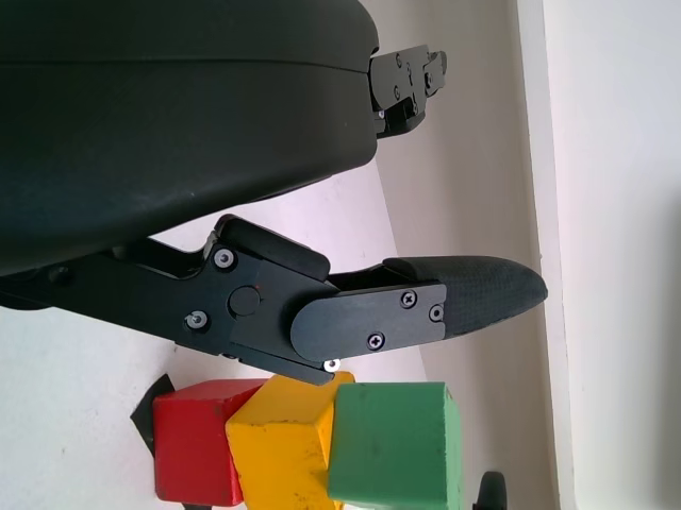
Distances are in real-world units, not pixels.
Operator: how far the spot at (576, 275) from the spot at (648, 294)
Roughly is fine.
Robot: Around 119 millimeters.
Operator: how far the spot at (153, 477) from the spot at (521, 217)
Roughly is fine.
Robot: Around 611 millimeters.
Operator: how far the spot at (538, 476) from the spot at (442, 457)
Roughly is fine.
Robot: Around 876 millimeters.
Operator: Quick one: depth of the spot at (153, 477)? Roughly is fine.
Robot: Somewhere near 189 millimeters.
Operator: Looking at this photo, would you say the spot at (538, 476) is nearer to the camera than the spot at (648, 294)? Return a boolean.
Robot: False
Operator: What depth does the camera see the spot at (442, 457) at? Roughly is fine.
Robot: About 157 millimeters from the camera.
